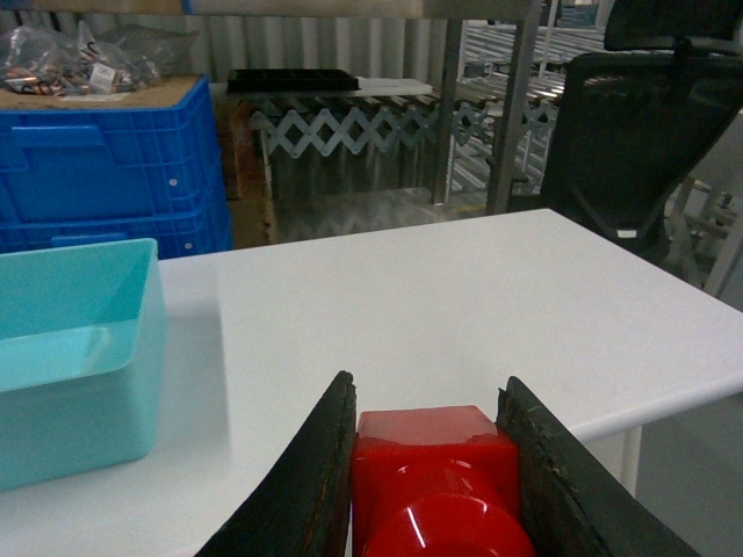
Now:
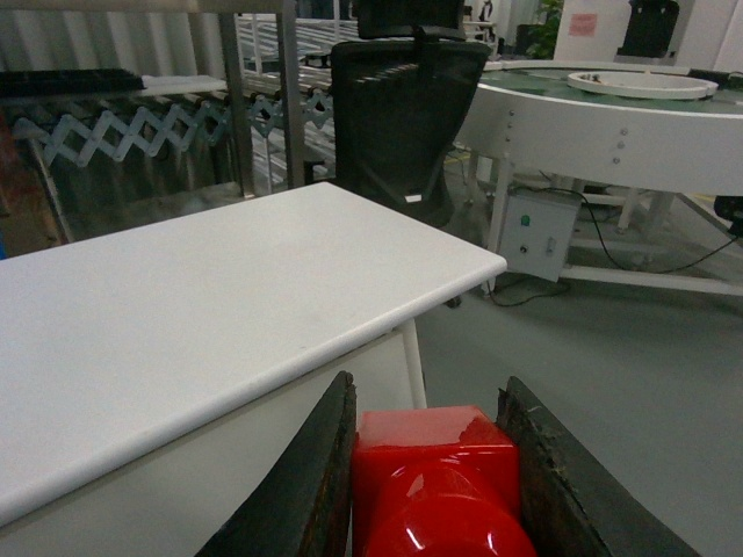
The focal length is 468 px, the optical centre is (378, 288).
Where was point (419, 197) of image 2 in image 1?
[634, 234]
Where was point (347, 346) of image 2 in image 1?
[606, 427]
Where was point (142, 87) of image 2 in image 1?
[356, 88]
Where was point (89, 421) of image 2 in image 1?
hidden
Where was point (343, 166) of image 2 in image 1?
[549, 187]
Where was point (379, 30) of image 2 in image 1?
[630, 41]
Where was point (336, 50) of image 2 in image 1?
[576, 61]
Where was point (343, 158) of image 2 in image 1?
[552, 179]
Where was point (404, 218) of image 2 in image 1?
[655, 267]
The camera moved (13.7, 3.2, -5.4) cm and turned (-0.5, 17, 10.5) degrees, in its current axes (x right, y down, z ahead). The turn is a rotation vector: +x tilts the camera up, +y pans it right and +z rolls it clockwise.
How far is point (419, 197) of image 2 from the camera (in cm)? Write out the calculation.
Same point in image 1: (634, 234)
Lens distortion: small
With the camera's turn undone = (634, 234) rotated by (0.5, -17, -10.5) degrees = (463, 206)
Disparity in x = 463 - 419 = 44 px
Pixels from centre = 463 - 378 = 85 px
Depth = (focal length * move right - pixels from centre * move ahead) / disparity = (468 * 13.7 - 85 * (-5.4)) / 44 = (6411.6 - (-459)) / 44 = 6870.6 / 44 = 156.2 cm
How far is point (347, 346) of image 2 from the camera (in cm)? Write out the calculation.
Same point in image 1: (606, 427)
Lens distortion: small
With the camera's turn undone = (606, 427) rotated by (0.5, -17, -10.5) degrees = (471, 382)
Disparity in x = 471 - 347 = 124 px
Pixels from centre = 471 - 378 = 93 px
Depth = (focal length * move right - pixels from centre * move ahead) / disparity = (468 * 13.7 - 93 * (-5.4)) / 124 = (6411.6 - (-502.2)) / 124 = 6913.8 / 124 = 55.8 cm
